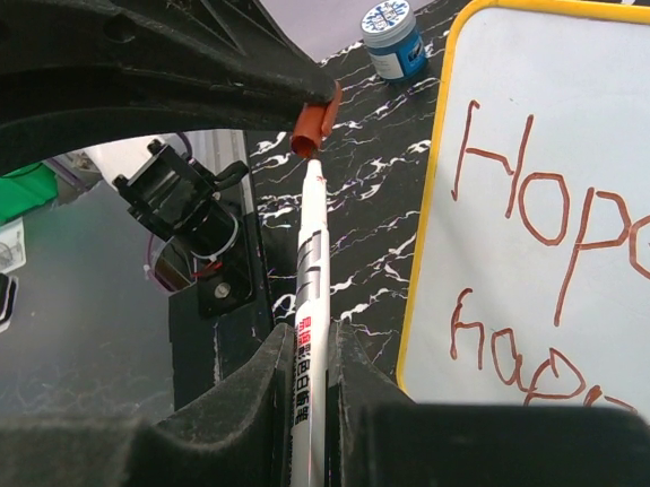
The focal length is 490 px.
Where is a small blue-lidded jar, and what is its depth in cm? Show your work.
Pixel: (389, 27)
Opposite edges: (369, 52), (416, 30)
Apparent size = √((416 - 369)² + (52 - 30)²) = 52 px
Actual size ≈ 5.9 cm
Depth = focal length × actual size / apparent size = 490 × 5.9 / 52 = 55.6 cm
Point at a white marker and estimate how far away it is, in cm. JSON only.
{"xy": [312, 294], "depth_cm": 14.4}
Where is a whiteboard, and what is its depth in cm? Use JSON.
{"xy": [615, 274], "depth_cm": 22.2}
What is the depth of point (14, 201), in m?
0.796
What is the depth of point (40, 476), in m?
0.031
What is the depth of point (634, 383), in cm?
23.1
